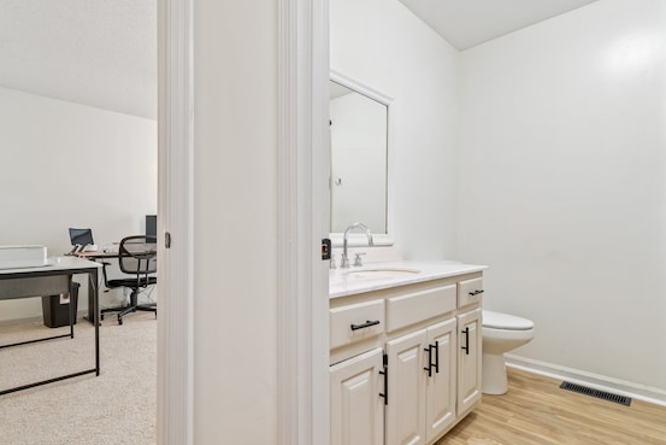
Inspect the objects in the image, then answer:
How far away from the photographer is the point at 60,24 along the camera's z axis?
2.63 m

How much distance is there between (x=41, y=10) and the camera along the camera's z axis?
2.47m

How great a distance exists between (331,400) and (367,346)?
232mm

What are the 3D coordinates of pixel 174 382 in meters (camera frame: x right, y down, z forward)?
(-0.59, 0.60, 1.29)

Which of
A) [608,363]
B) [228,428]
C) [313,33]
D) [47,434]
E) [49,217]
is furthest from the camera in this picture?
[49,217]

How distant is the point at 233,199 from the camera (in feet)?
3.63

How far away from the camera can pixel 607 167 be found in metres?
2.30

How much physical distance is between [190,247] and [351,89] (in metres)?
1.34

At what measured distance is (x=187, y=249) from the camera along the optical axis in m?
1.30

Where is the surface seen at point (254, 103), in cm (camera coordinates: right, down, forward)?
(-23, -35, 102)

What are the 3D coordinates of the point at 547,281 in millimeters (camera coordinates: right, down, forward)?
(1525, 422, 2507)

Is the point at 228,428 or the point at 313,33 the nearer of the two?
the point at 313,33

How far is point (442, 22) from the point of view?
8.58ft

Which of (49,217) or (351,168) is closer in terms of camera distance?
(351,168)

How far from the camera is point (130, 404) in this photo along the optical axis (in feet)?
6.57

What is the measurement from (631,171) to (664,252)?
20.3 inches

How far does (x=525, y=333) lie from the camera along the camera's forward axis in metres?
2.08

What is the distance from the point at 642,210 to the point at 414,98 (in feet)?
5.19

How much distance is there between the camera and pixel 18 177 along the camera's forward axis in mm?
3780

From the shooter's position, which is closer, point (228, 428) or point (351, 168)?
point (228, 428)

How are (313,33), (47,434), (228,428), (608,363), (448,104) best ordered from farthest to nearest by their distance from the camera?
1. (448,104)
2. (608,363)
3. (47,434)
4. (228,428)
5. (313,33)

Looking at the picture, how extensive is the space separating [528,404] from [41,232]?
4902 mm

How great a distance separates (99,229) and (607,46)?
17.3 ft
